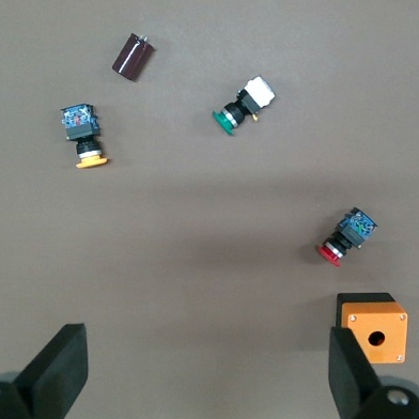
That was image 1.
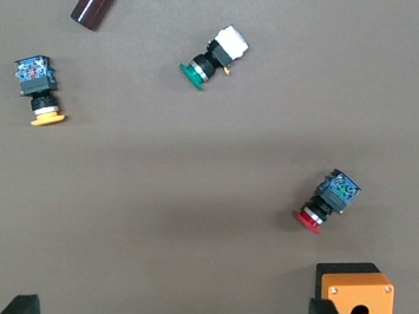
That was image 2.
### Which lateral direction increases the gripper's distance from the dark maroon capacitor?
right

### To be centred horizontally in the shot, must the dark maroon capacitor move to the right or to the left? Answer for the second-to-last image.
right

